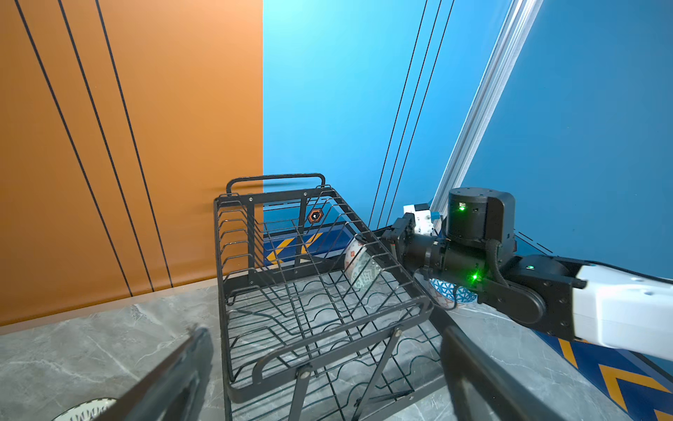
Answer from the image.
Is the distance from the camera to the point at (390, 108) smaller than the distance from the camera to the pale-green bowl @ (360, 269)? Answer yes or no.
No.

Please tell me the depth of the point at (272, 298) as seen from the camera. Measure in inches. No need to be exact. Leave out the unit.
20

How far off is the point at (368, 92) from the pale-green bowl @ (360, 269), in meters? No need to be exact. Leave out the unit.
0.35

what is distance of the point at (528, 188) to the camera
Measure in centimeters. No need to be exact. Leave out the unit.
59

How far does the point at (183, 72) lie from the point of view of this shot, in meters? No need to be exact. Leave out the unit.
0.36

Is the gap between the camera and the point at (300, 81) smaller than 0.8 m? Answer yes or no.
Yes.

